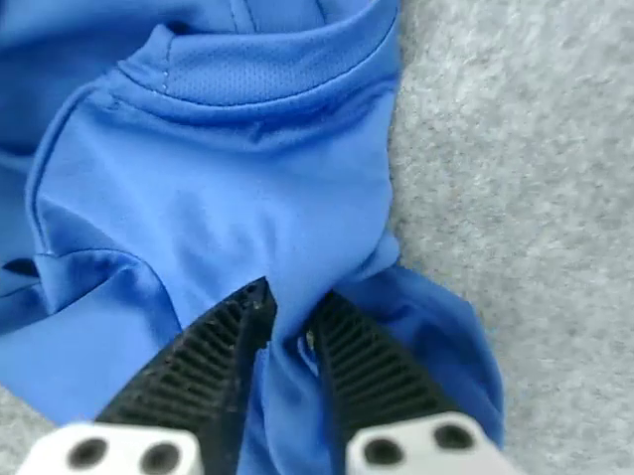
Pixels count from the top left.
What is the depth value of the spot at pixel [394, 264]?
=> 6.1 inches
Quick one: depth of the spot at pixel [581, 457]?
=> 8.3 inches
I need the actual distance from the spot at pixel [333, 217] to the spot at pixel [174, 150], not the on-screen one.
=> 2.1 inches
